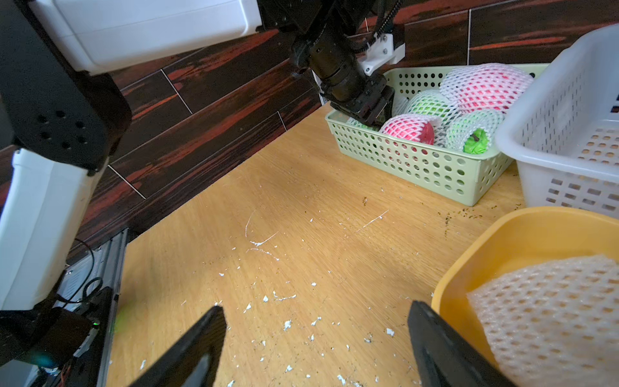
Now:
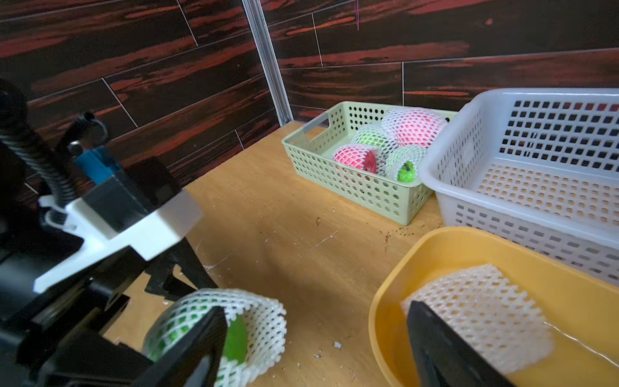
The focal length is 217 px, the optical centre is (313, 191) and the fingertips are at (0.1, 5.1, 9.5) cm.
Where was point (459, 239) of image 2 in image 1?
[553, 223]
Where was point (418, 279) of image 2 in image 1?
[492, 269]
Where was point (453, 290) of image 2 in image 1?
[545, 285]
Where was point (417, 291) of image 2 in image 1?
[490, 282]
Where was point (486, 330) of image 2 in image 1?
[598, 338]
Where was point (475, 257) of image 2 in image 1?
[577, 246]
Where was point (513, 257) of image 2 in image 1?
out of view
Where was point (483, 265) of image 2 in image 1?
[591, 256]
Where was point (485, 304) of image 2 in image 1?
[597, 306]
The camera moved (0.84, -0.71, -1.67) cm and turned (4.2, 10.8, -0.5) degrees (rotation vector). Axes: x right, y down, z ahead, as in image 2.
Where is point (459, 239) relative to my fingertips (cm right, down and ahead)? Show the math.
In image 1: (553, 223)
Lens distortion: small
Corrected for the turn = (553, 223) rotated by (-4.2, -10.8, 0.5) degrees = (479, 235)
Parallax in x = 479 - 459 = 20 px
Pixels from centre = 479 - 313 = 166 px
Depth = (focal length * move right - pixels from centre * move ahead) / parallax = (217 * 0.84 - 166 * (-1.67)) / 20 = (182.28 - (-277.22)) / 20 = 459.5 / 20 = 23.0 cm
Right of the camera: about 15.6 cm
Down from the camera: about 4.8 cm
From the fingertips = (right, down, depth) - fingertips = (15.6, 4.8, 23.0) - (0.1, 5.1, 9.5) = (15.5, -0.3, 13.5) cm
If I closed now, would that point be between the fingertips? no
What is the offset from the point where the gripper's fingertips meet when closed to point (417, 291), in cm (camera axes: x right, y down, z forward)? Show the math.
In image 1: (490, 282)
Lens distortion: small
Corrected for the turn = (490, 282) rotated by (-4.2, -10.8, 0.5) degrees = (434, 290)
Parallax in x = 434 - 417 = 17 px
Pixels from centre = 434 - 313 = 121 px
Depth = (focal length * move right - pixels from centre * move ahead) / parallax = (217 * 0.84 - 121 * (-1.67)) / 17 = (182.28 - (-202.07)) / 17 = 384.35 / 17 = 22.6 cm
Right of the camera: about 10.9 cm
Down from the camera: about 9.7 cm
From the fingertips = (right, down, depth) - fingertips = (10.9, 9.7, 22.6) - (0.1, 5.1, 9.5) = (10.8, 4.6, 13.1) cm
If I closed now, would that point be between the fingertips? no
